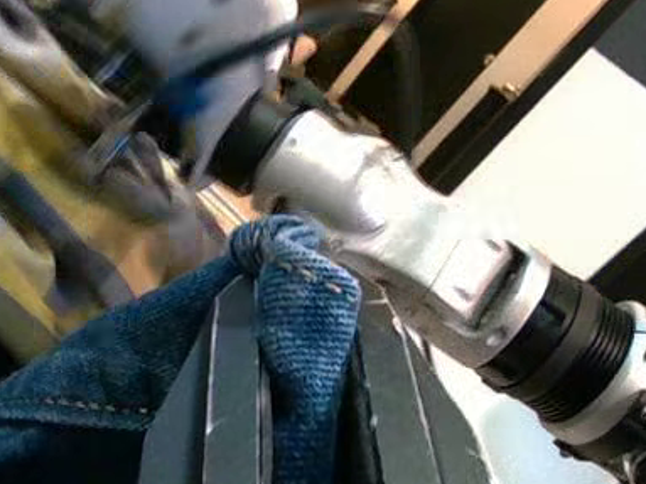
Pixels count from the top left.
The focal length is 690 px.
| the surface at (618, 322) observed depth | 301mm |
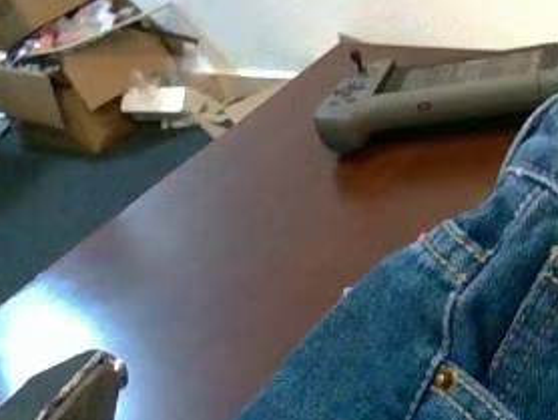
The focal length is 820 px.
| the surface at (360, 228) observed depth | 510mm |
